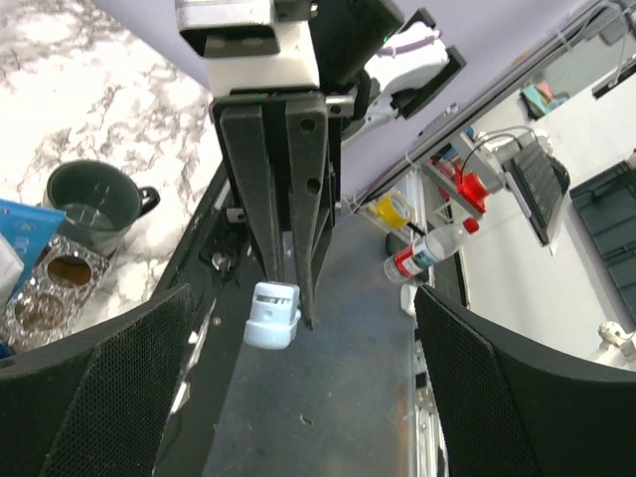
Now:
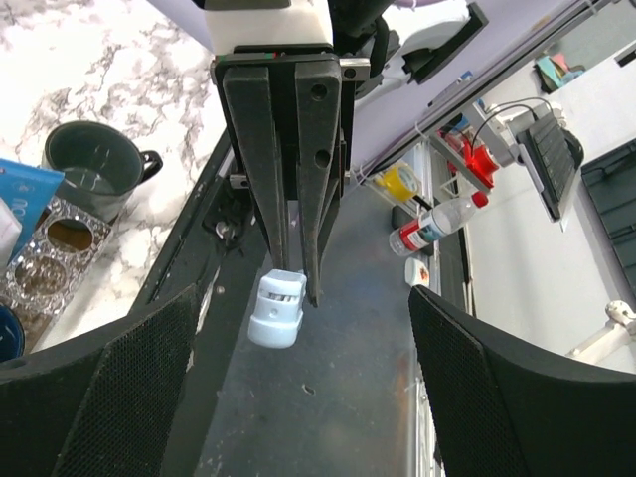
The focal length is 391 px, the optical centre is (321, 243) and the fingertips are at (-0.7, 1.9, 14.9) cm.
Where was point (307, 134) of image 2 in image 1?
[298, 164]
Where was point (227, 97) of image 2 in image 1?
[223, 134]
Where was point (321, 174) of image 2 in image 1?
[312, 201]
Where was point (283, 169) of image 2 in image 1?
[277, 198]
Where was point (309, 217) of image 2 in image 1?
[302, 241]
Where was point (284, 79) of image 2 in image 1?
[276, 115]
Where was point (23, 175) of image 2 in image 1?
[26, 215]
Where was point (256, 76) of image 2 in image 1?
[251, 112]
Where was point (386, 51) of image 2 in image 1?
[368, 95]
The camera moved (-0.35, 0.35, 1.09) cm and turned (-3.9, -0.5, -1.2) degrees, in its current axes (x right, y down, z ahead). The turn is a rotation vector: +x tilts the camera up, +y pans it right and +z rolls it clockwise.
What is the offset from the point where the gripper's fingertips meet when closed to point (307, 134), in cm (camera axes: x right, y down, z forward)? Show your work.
Match in image 1: (298, 164)
Lens distortion: small
With the camera's turn undone = (298, 164) rotated by (3.9, 0.5, 1.2) degrees = (303, 135)
Disparity in x = 303 - 307 = -4 px, too small to triangulate
Depth by eye ≈ 19.2 cm
Right of the camera = (x - centre x) × depth / focal length = (307 - 321) × 19.2 / 391 = -0.7 cm
Down from the camera = (y - centre y) × depth / focal length = (134 - 243) × 19.2 / 391 = -5.4 cm
Offset = (right, down, depth) - fingertips = (-0.7, -5.4, 19.2) - (-0.7, 1.9, 14.9) = (0.0, -7.3, 4.3) cm
Would the fingertips close on that exact spot? no
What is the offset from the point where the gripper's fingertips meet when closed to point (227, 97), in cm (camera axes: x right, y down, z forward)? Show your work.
Match in image 1: (223, 134)
Lens distortion: small
With the camera's turn undone = (223, 134) rotated by (3.9, 0.5, 1.2) degrees = (227, 103)
Disparity in y = 103 - 97 = 6 px, too small to triangulate
Depth by eye ≈ 18.3 cm
Right of the camera = (x - centre x) × depth / focal length = (227 - 321) × 18.3 / 391 = -4.4 cm
Down from the camera = (y - centre y) × depth / focal length = (97 - 243) × 18.3 / 391 = -6.8 cm
Offset = (right, down, depth) - fingertips = (-4.4, -6.8, 18.3) - (-0.7, 1.9, 14.9) = (-3.7, -8.7, 3.4) cm
Would the fingertips close on that exact spot? no
